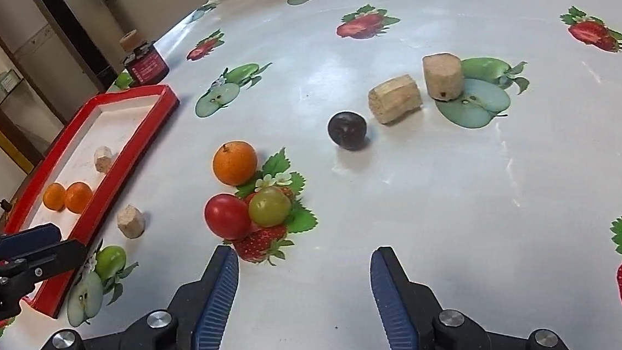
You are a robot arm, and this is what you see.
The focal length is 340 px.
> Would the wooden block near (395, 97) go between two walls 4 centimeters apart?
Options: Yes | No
Yes
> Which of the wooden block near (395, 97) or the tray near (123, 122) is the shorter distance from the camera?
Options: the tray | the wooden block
the wooden block
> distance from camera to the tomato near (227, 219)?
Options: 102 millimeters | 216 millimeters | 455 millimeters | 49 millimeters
216 millimeters
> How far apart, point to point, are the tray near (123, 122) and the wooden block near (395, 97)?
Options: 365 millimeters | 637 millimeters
365 millimeters
